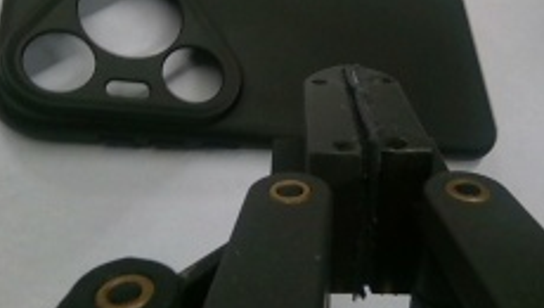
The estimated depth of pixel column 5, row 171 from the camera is 13 centimeters.
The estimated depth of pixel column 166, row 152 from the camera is 15 centimeters.
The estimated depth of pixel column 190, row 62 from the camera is 15 centimeters.
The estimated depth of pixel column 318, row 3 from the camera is 17 centimeters.
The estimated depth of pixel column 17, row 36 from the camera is 13 centimeters.
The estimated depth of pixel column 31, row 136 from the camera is 14 centimeters.
